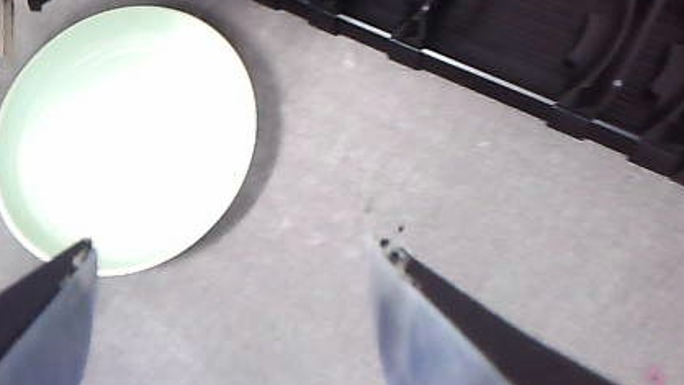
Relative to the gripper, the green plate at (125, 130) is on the left.
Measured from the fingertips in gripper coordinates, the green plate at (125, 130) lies 3.5 inches left, 5.4 inches down and 15.4 inches forward.
